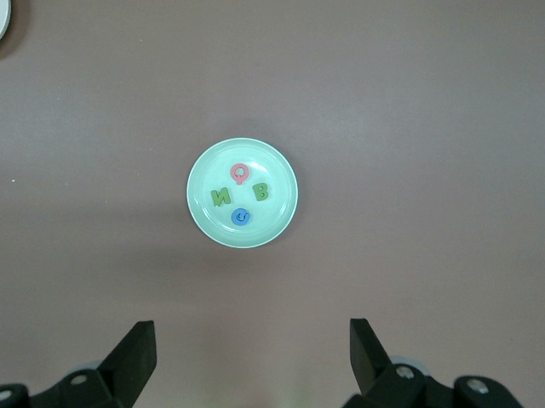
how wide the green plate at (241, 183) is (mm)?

198

